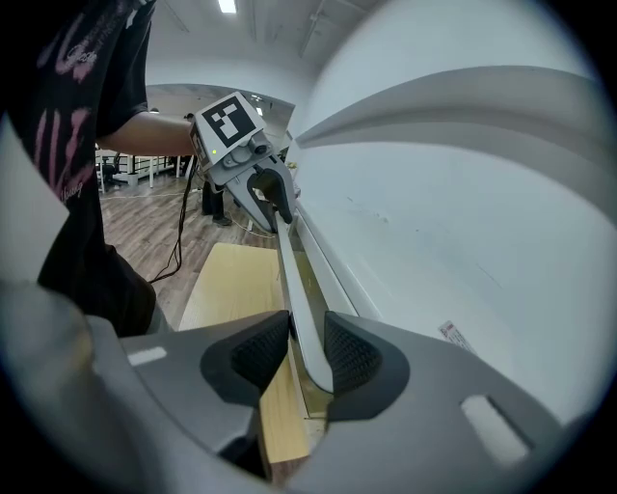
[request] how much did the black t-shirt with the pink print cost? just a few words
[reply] can't tell from the photo
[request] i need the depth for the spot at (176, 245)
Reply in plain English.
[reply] The range from the camera to the spot at (176, 245) is 127.2 centimetres.
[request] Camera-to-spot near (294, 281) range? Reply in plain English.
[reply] As far as I can tell, the spot near (294, 281) is 13.1 centimetres from the camera.
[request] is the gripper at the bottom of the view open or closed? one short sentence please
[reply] it's mostly closed, with its jaws pinched around a long pale strip.
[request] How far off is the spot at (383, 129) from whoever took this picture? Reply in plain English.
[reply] Along the camera's viewing axis, the spot at (383, 129) is 57.4 centimetres out.
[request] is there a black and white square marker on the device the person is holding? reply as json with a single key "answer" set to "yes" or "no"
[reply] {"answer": "yes"}
